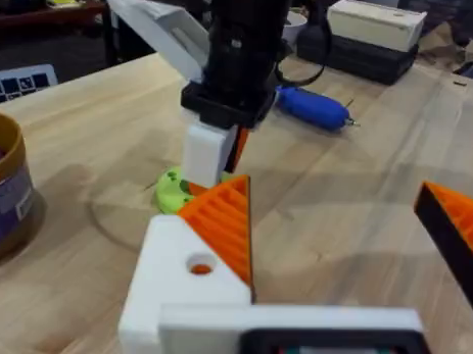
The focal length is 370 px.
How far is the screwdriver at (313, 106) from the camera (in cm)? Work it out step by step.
Physical size ≈ 4.6 cm
Opposite edges: (308, 123), (318, 95)
Apparent size = √((318 − 308)² + (123 − 95)²) = 30 px
Depth = focal length × physical size / apparent size = 370 × 4.6 / 30 = 56.7 cm
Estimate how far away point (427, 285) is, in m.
0.36
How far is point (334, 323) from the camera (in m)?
0.10
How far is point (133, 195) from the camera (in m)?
0.43
